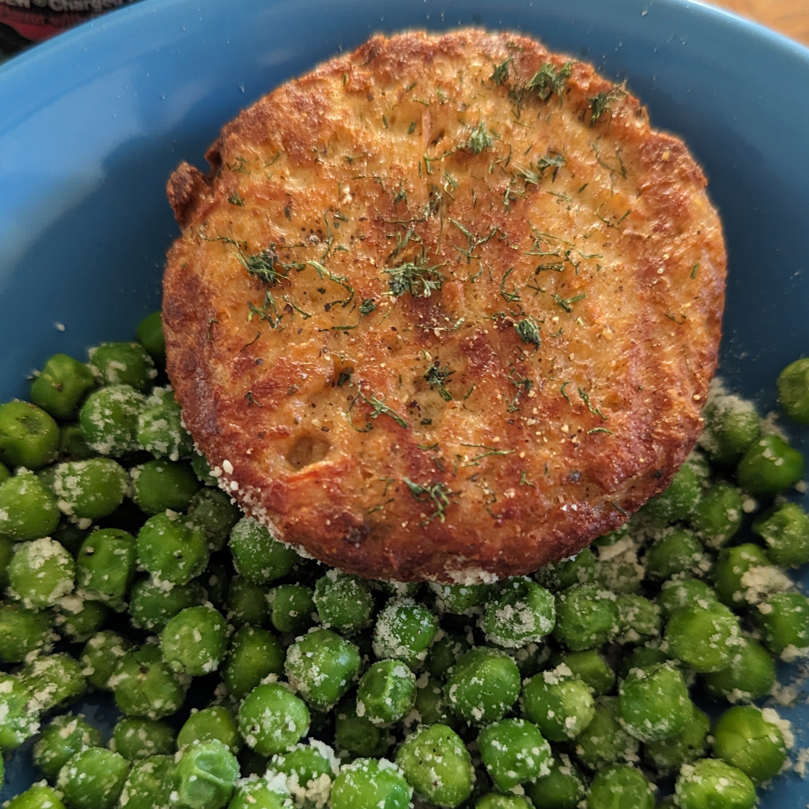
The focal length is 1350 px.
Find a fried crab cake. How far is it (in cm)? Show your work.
Position in the image: (445, 305)
Opposite edges: (173, 383), (721, 231)
Size in pixels = √((721 − 173)² + (383 − 231)²) = 569 px
Real size ≈ 6.9 cm
Depth = focal length × real size / size in pixels = 1350 × 6.9 / 569 = 16.4 cm
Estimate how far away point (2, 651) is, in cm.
16.6
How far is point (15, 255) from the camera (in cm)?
17.0
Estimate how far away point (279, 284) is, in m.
0.16
